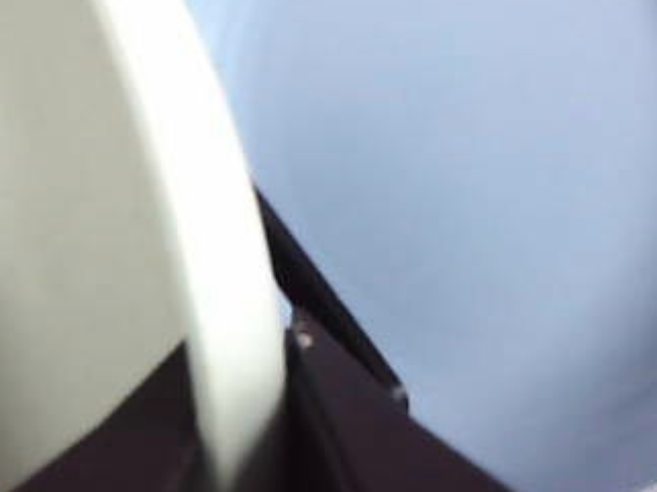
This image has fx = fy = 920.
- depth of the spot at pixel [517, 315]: 25.2 cm.
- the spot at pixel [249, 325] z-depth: 10.2 cm.
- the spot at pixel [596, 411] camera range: 23.7 cm.
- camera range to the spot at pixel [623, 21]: 23.2 cm.
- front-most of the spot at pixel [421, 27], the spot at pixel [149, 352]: The spot at pixel [149, 352].
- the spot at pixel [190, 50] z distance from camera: 10.5 cm.
